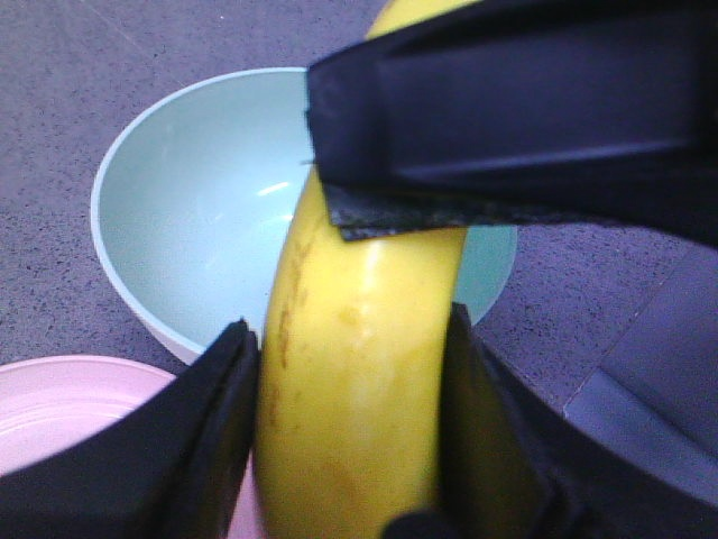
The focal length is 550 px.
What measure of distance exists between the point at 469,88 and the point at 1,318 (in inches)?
12.39

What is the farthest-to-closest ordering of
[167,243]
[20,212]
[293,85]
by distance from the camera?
[20,212] → [293,85] → [167,243]

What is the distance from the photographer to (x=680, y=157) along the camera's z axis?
7.1 cm

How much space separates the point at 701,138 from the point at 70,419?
0.28 m

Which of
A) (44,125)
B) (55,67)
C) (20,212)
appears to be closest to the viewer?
(20,212)

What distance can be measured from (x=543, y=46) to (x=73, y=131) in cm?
41.0

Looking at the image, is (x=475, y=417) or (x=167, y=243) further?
(x=167, y=243)

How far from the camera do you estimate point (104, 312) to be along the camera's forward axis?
314 millimetres

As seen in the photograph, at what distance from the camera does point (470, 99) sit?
0.08m

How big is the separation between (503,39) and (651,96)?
21 mm

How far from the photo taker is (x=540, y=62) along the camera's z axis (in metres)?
0.08

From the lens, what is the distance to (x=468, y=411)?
101 mm

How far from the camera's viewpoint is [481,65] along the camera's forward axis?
80 millimetres

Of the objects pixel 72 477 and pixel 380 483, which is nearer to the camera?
pixel 72 477

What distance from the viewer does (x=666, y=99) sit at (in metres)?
0.07

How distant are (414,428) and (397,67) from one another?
0.213ft

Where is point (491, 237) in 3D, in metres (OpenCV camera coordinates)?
(0.066, -0.004, 0.275)

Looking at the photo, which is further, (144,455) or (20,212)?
(20,212)

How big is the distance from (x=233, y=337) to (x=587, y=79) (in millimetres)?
79

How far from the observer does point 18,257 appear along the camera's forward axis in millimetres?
331

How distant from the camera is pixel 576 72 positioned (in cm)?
7.5

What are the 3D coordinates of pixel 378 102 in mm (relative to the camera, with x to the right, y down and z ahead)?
(3, -22, 87)

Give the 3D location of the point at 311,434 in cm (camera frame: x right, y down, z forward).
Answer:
(-0.9, 3.5, 10.1)
